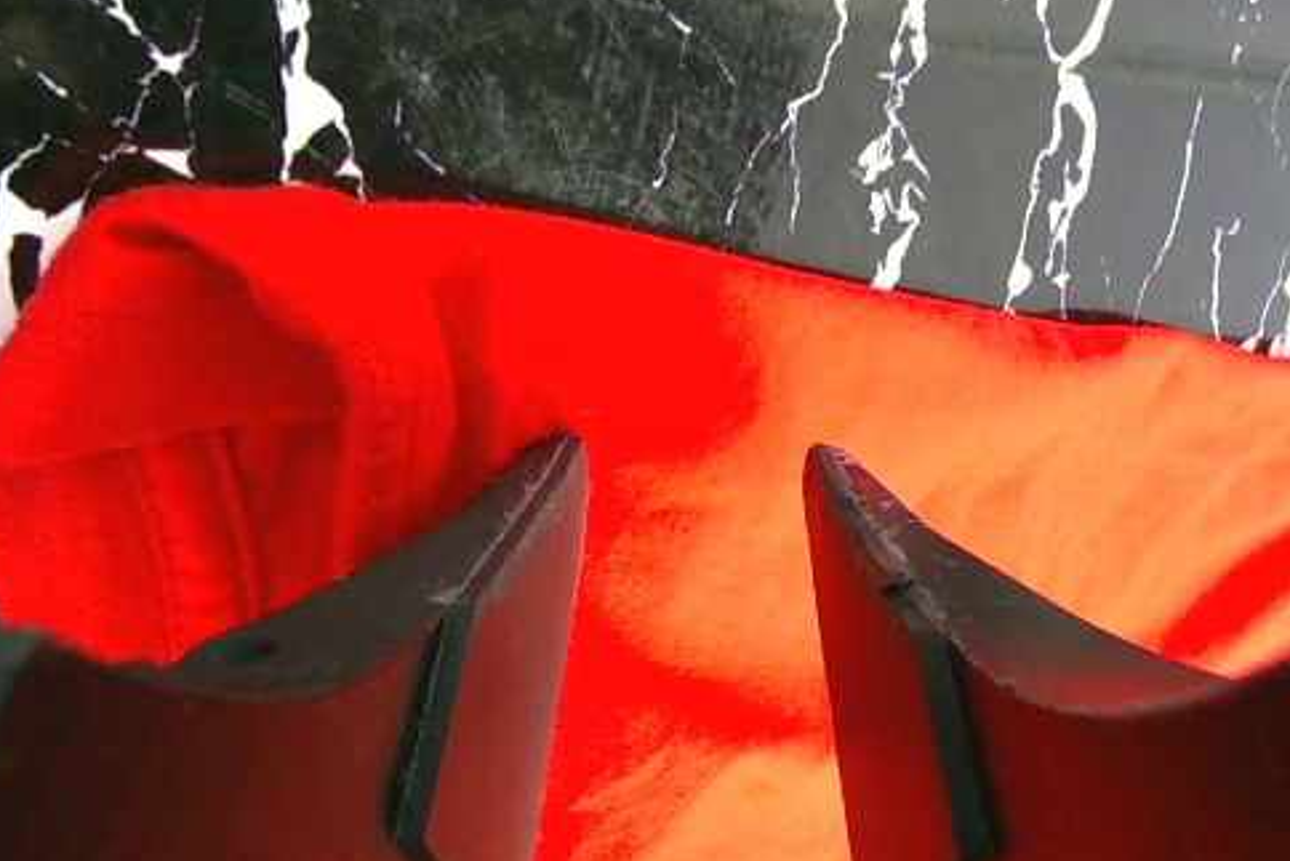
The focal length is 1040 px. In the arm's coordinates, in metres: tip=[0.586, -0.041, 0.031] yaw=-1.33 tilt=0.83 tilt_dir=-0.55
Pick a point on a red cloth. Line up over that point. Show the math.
Red cloth: pixel (243, 387)
Where the gripper would land: (640, 437)
Gap right in the picture ≈ -0.055 m
Gap up in the picture ≈ 0.021 m
Picture right, in the arm's axes = (cos(yaw), sin(yaw)) = (cos(-1.33), sin(-1.33)) = (0.238, -0.971)
Picture up, in the arm's axes = (-sin(yaw), cos(yaw)) = (0.971, 0.238)
Move = gap right * picture right + gap up * picture up = -0.055 * (0.238, -0.971) + 0.021 * (0.971, 0.238) = (0.007, 0.058) m
Target = tip + move = (0.586, -0.041) + (0.007, 0.058) = (0.593, 0.017) m
Length of the move = sqrt(0.007^2 + 0.058^2) = 0.058 m
Lined up before moving (within 0.02 m)? 0.058 >= 0.02, so no
